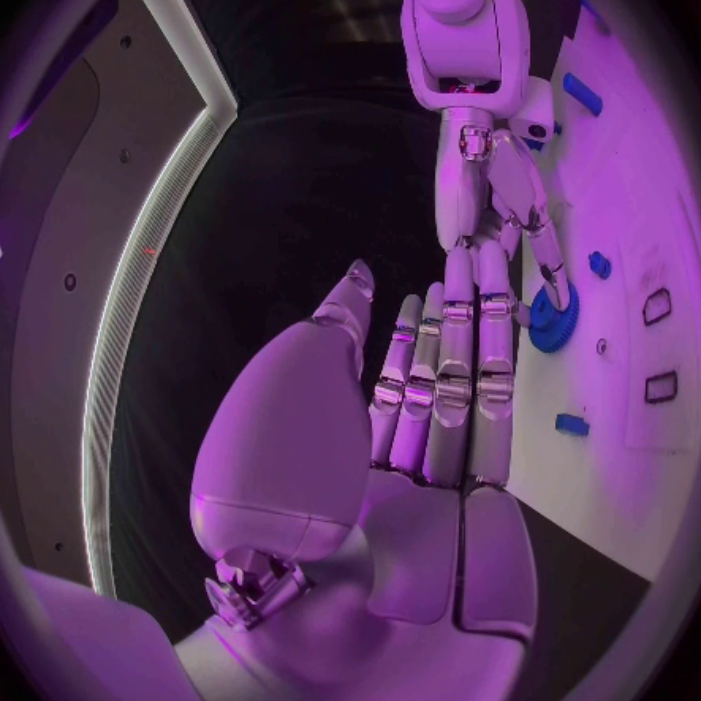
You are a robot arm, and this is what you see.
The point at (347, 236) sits 72.9 cm from the camera.
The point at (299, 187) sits 79.5 cm from the camera.
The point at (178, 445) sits 74.0 cm from the camera.
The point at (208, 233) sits 86.0 cm from the camera.
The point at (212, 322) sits 78.2 cm from the camera.
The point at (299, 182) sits 79.9 cm from the camera.
